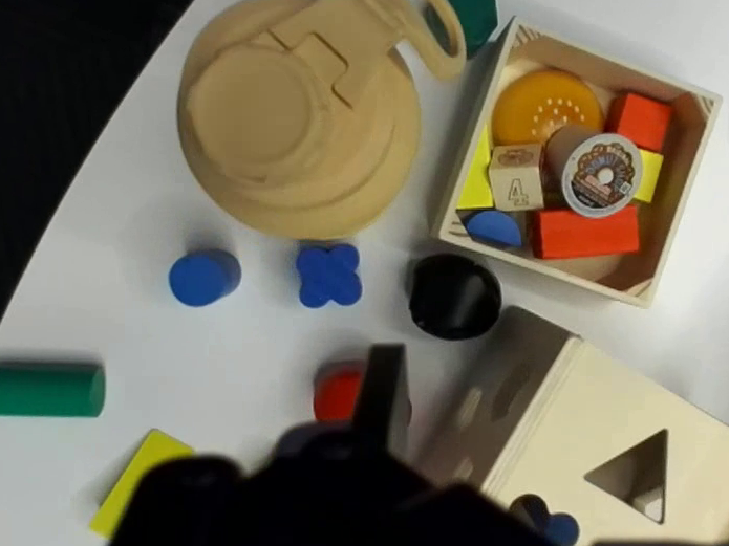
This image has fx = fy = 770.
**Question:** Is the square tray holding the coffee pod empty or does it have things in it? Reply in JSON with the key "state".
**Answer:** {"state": "has things in it"}

**Question:** What distance is the tan bottle at (294, 148) from the camera at? Roughly is fine. Answer in a sentence.
**Answer:** The camera sees the tan bottle at (294, 148) at a depth of 23 cm.

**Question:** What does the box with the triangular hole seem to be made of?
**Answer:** Wood

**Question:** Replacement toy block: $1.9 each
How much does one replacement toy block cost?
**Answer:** $1.9

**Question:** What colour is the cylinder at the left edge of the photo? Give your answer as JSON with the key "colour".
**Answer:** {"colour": "green"}

**Question:** how about the shape sorter at (606, 414), is it farther than 20 cm from the camera
**Answer:** Yes.

